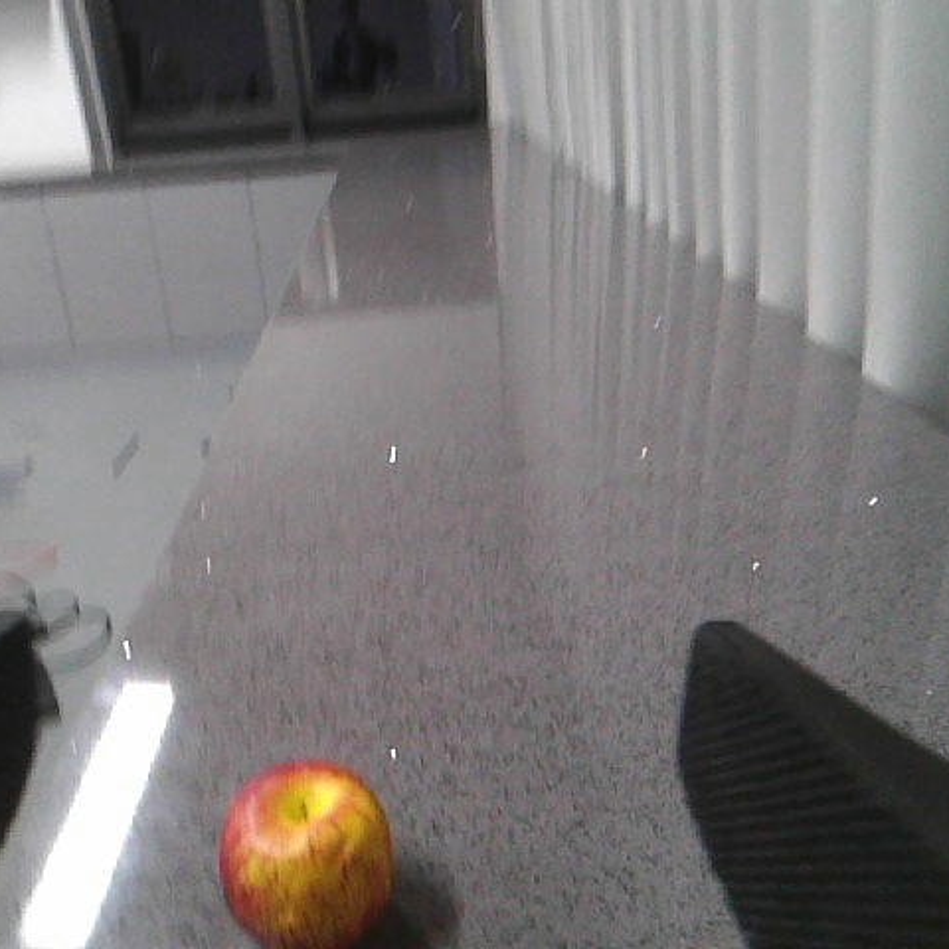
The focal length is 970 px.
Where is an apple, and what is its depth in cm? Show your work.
Position in the image: (305, 839)
Edges: (220, 855), (390, 855)
Size in the image = 390 − 220 = 170 px
Actual size ≈ 7.0 cm
Depth = focal length × actual size ÷ size in the image = 970 × 7.0 ÷ 170 = 39.9 cm
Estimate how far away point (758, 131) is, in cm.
123.6
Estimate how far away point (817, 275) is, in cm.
110.3
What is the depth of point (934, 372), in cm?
89.9
